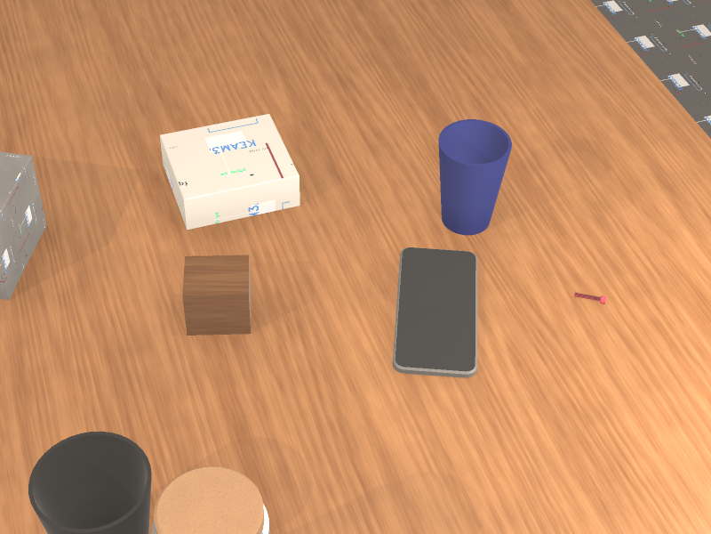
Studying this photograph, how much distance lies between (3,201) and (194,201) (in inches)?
7.00

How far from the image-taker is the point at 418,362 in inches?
40.85

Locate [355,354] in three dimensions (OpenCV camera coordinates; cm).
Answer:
(0.0, 7.7, 105.3)

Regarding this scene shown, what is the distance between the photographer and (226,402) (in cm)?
101.2

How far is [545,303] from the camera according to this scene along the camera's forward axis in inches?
43.40

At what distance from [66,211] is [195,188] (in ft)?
0.450

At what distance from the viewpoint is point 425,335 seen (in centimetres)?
106.0

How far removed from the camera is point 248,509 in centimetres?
77.3

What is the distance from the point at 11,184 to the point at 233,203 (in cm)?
20.9

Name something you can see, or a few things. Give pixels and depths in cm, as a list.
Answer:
- phone (436, 313): 107.9 cm
- block (217, 295): 102.9 cm

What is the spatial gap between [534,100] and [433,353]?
1.314ft

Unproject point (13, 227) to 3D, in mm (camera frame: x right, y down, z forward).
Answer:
(-308, -36, 1076)

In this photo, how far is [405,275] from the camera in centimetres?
111.2

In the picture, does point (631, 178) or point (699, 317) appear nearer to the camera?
point (699, 317)

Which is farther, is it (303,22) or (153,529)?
(303,22)

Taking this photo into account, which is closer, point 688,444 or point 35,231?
point 688,444

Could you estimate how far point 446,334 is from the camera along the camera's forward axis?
1.062m

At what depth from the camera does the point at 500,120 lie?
50.91 inches
